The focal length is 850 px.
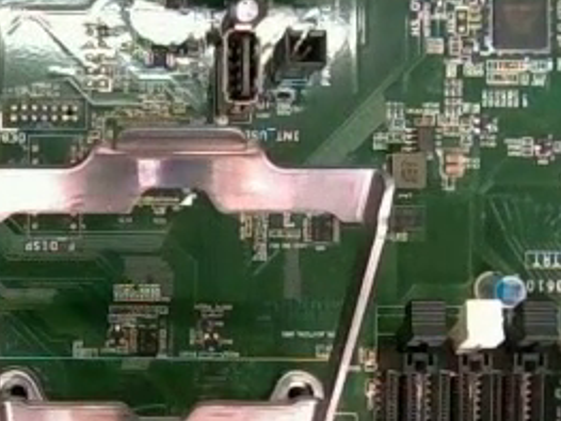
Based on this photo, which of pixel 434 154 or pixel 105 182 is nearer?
pixel 105 182

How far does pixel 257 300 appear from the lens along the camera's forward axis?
171 millimetres

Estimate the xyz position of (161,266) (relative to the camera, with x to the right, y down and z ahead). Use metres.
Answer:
(-0.024, 0.011, 0.168)

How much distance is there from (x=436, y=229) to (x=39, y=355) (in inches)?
3.29

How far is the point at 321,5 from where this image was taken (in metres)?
0.181

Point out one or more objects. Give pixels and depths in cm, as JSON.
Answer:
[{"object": "green motherboard", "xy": [143, 78], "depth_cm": 17.2}]

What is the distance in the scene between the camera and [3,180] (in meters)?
0.113

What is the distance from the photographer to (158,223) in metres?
0.169

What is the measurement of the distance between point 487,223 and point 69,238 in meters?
0.084

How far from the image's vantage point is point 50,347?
16.1cm

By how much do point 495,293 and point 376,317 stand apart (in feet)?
0.074

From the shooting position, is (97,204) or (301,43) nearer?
(97,204)

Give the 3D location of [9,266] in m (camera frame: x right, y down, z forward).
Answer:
(-0.053, 0.010, 0.162)

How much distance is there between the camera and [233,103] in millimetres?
161

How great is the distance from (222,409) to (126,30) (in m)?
0.077

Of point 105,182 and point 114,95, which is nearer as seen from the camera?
point 105,182

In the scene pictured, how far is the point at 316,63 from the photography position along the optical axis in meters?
0.169

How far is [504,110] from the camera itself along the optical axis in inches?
7.32
